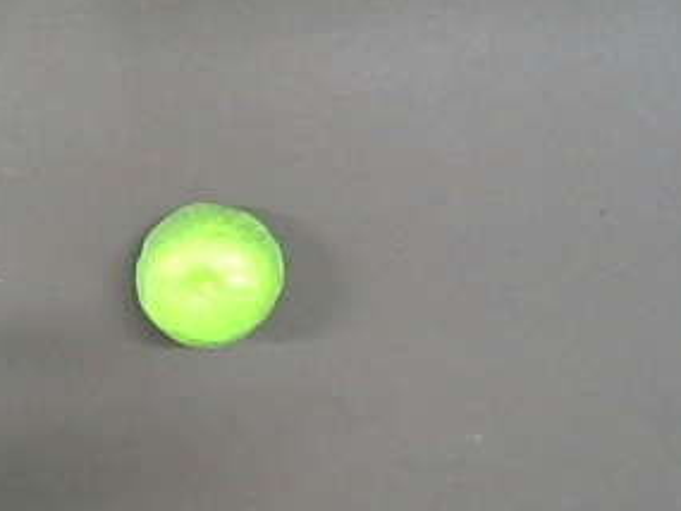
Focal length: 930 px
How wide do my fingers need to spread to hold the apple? 0.075 m
